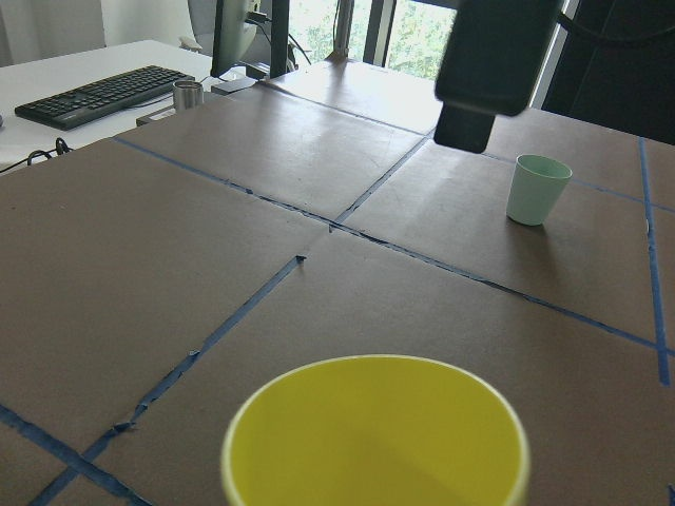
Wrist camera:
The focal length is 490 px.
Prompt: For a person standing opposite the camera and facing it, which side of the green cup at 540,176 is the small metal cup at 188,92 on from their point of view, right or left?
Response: Right

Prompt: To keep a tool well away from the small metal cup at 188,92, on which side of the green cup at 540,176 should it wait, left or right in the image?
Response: Right

